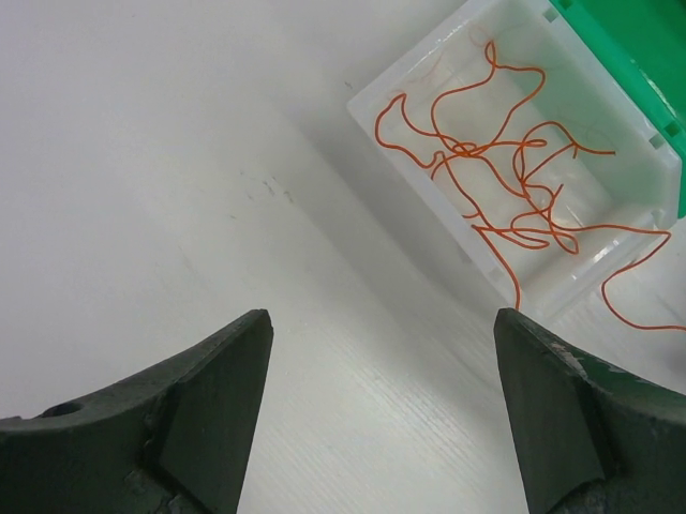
Prompt: If you measured from the camera, would point 369,256 or point 225,383 be closer?
Response: point 225,383

Prompt: Which of the two, point 297,423 or point 197,426, is further from the camera?
Response: point 297,423

Prompt: In this photo, does point 512,248 lie less than 9 in from the point the shot was taken from? Write 1 for yes and 0 for no.
Response: 0

Prompt: Is distance camera to point 416,369 smaller than 9 in? Write 1 for yes and 0 for no.
Response: 0

